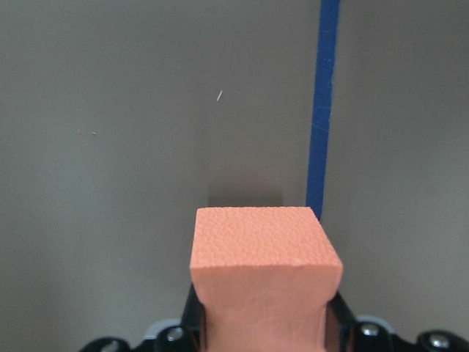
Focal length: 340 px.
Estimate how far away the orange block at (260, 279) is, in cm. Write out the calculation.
Real size ≈ 5.6 cm
Opposite edges: (192, 279), (339, 279)
Apparent size = 339 - 192 = 147 px
Depth = focal length * real size / apparent size = 340 * 5.6 / 147 = 13.0 cm
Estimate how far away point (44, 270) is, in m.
0.198
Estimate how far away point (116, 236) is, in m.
0.195
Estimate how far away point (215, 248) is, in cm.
13.8
